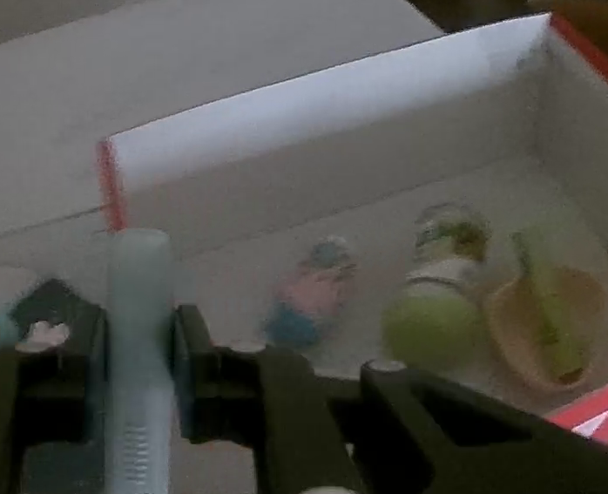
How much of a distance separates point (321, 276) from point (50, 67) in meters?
0.371

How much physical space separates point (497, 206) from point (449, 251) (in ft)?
0.292

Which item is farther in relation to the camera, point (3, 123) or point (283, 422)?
point (3, 123)

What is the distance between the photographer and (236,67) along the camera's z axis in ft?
1.685

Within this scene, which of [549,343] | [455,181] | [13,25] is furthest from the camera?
[13,25]

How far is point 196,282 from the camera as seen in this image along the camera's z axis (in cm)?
37.2

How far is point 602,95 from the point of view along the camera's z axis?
0.308 metres

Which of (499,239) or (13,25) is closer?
(499,239)

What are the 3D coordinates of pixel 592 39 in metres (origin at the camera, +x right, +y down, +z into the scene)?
(0.248, -0.159, 0.485)

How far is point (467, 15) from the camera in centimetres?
181.4

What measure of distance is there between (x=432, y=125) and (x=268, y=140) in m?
0.104

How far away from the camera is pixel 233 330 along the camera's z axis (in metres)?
0.347

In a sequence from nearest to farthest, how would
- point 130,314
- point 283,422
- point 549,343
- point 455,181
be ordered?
point 283,422 < point 130,314 < point 549,343 < point 455,181

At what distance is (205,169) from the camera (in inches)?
14.10

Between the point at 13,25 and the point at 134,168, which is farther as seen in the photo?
the point at 13,25

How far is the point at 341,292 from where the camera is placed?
0.344 m

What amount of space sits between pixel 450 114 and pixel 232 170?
139 millimetres

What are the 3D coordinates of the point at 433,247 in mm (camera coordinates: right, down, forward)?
(65, 1, 321)

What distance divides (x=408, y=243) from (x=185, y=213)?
0.428ft

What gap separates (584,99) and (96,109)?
370mm

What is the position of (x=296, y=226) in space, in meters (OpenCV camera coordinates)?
(-0.004, -0.012, 0.395)

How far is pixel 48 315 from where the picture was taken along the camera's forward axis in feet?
1.172

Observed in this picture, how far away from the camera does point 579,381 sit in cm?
29.2
